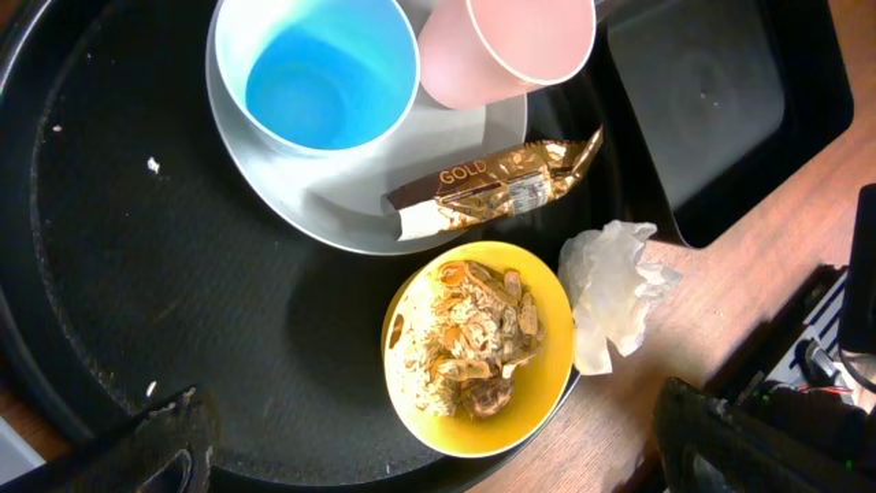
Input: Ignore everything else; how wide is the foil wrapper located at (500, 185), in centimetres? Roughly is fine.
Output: ~4 cm.
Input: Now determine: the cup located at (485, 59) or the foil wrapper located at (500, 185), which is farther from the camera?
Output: The foil wrapper.
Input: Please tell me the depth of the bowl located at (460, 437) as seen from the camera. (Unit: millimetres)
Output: ~257 mm.
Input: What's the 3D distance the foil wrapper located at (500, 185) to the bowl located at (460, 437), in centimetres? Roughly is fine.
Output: ~15 cm.
